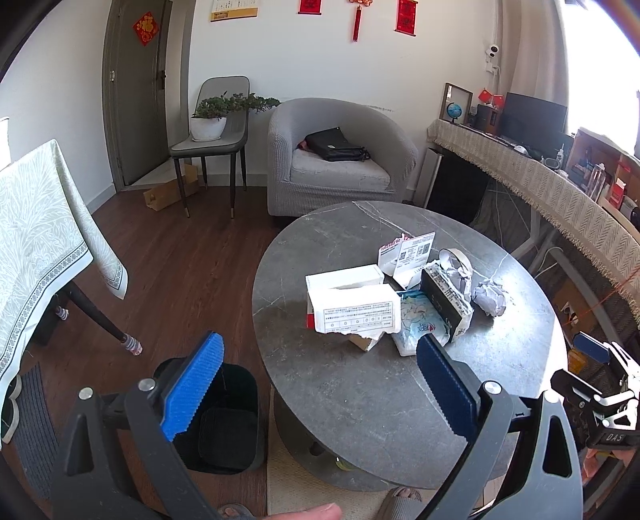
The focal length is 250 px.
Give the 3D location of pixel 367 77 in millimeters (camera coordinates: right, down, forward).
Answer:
(323, -1222, 1233)

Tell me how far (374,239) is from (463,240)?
0.191m

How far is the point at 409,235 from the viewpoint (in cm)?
38.8

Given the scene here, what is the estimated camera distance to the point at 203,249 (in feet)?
3.686

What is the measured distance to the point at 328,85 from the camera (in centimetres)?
127.3

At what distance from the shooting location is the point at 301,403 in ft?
0.575

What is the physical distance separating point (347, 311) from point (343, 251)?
0.154 metres

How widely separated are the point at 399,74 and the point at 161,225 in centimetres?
180.8

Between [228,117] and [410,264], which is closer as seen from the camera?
[410,264]

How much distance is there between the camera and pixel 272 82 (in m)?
1.240

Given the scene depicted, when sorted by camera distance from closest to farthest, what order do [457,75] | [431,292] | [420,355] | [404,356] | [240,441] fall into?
[420,355], [404,356], [431,292], [240,441], [457,75]

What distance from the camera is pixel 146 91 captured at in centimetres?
149.4

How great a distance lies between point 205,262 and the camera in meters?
1.051

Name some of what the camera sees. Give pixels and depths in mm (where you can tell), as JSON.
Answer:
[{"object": "plant", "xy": [212, 132], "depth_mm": 1146}, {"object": "black-and-white packet", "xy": [444, 304], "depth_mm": 220}, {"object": "torn white box", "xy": [354, 306], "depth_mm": 194}, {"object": "round grey table", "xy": [360, 384], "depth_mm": 193}, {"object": "tissue pack", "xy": [420, 326], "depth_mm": 218}, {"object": "cloth-covered table", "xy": [36, 248]}]

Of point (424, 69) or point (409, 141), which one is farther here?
point (424, 69)

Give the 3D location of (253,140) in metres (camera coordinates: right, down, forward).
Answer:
(-0.443, -0.852, 1.489)

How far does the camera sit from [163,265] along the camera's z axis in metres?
1.008

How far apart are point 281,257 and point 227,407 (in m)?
0.533
